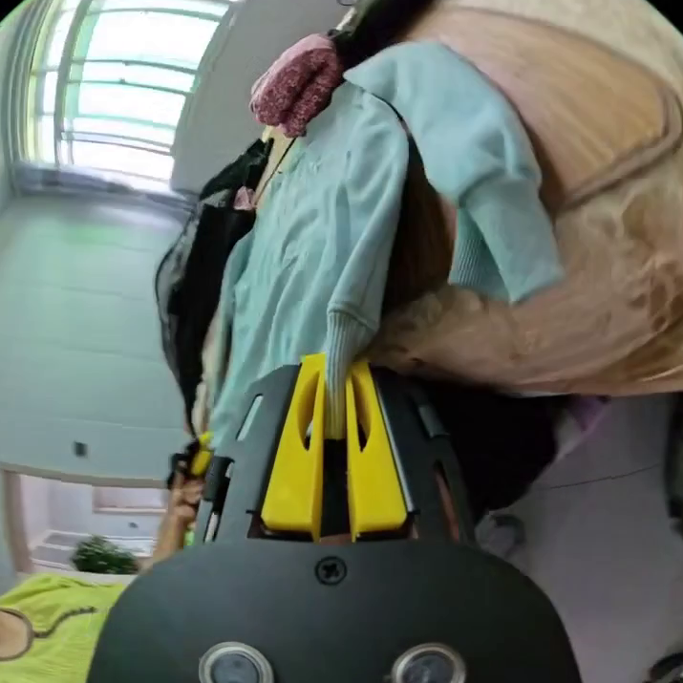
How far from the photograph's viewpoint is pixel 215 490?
0.061 metres

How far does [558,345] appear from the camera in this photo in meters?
0.160

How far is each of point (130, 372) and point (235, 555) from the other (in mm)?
2589

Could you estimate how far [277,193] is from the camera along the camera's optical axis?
0.686 metres

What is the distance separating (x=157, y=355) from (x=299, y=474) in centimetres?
260.6

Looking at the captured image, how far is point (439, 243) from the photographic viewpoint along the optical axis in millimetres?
202

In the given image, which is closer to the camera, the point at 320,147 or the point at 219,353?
the point at 320,147

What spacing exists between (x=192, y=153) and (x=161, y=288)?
6.658ft

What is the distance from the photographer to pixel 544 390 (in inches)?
7.99

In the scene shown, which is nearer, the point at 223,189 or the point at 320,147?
the point at 320,147

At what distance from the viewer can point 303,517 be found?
0.056 meters

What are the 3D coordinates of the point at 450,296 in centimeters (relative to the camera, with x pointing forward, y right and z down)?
(19.6, 8.4, -3.6)

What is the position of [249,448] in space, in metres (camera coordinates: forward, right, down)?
(0.073, -0.028, 0.032)

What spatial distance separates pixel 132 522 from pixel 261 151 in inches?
219.63

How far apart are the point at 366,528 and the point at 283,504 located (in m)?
0.022

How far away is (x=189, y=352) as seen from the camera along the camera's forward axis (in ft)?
3.357

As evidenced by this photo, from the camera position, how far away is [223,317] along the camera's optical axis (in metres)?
0.726

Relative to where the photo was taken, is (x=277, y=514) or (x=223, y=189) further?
(x=223, y=189)

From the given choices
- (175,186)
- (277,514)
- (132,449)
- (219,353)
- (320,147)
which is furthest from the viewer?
(175,186)

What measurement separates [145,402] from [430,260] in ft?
8.154

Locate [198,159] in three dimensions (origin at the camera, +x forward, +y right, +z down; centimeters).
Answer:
(213.1, -142.7, -189.6)

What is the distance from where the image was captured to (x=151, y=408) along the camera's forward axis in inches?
74.28

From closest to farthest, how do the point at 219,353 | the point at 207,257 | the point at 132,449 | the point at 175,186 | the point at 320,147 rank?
the point at 320,147 → the point at 219,353 → the point at 207,257 → the point at 132,449 → the point at 175,186
